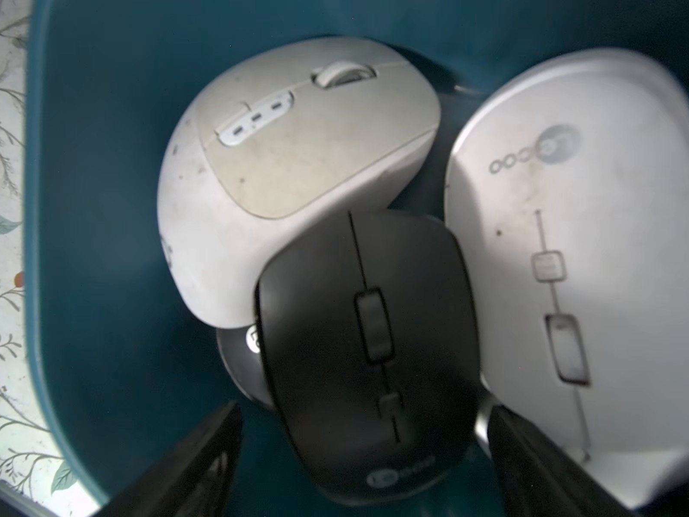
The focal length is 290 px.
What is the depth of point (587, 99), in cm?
6.7
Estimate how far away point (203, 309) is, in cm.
9.2
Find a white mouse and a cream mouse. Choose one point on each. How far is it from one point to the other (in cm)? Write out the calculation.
White mouse: at (592, 268), depth ~ 6.8 cm
Cream mouse: at (289, 170), depth ~ 7.6 cm
Gap across the image ~ 7.7 cm
Depth gap = 7.6 - 6.8 = 0.8 cm
Straight-line distance = sqrt(gap across the image**2 + depth gap**2) = sqrt(7.7**2 + 0.8**2) = 7.7 cm
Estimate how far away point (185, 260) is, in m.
0.086
